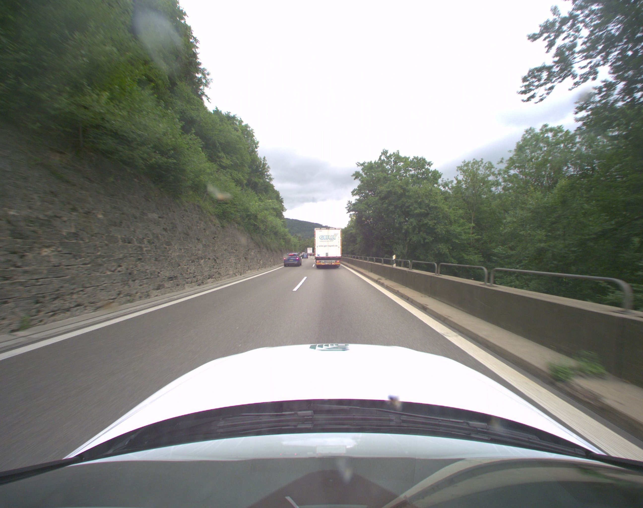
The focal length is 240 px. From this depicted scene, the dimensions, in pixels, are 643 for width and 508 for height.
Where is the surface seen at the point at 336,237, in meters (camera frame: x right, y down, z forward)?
(0.92, -1.42, 22.28)

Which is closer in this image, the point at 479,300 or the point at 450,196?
the point at 479,300

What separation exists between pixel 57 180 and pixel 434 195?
2508 centimetres

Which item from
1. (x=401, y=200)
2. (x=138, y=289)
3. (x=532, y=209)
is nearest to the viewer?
(x=138, y=289)

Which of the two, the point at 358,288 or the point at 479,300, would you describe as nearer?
the point at 479,300

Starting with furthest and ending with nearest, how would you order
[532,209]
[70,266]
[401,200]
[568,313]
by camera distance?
[401,200] → [532,209] → [70,266] → [568,313]

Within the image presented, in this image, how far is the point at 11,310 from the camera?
4614 millimetres

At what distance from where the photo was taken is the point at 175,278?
9645 mm

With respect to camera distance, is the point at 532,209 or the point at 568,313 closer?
the point at 568,313

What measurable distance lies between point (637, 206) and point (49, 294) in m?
19.4

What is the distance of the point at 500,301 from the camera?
457 cm

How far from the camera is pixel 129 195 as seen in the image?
27.4 feet

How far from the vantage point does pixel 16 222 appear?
5.06 m

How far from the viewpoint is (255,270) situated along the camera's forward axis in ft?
66.6

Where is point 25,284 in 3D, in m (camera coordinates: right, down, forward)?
(-6.18, 0.64, 4.95)

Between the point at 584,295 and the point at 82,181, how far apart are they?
20.7 meters

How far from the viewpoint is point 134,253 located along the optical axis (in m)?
7.98

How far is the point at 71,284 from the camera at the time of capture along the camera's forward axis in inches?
229

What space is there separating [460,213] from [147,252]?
2984cm

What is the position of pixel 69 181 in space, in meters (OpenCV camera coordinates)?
(-6.76, -1.85, 6.33)

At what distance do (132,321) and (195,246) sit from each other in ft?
22.1

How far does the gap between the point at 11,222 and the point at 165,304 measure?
3641 mm

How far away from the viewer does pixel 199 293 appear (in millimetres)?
9666
